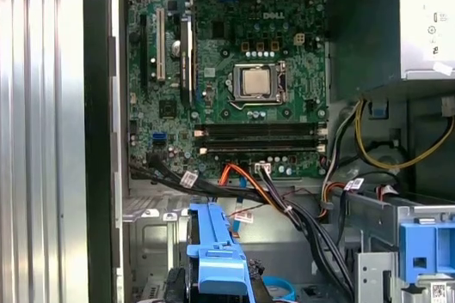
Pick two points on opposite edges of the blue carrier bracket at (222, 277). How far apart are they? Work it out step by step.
Real span ≈ 2.0 cm
Opposite edges: (198, 279), (248, 275)
Span in the image = √((248 − 198)² + (279 − 275)²) = 50 px
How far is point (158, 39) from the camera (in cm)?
41.2
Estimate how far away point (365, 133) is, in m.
0.43
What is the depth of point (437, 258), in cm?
26.7
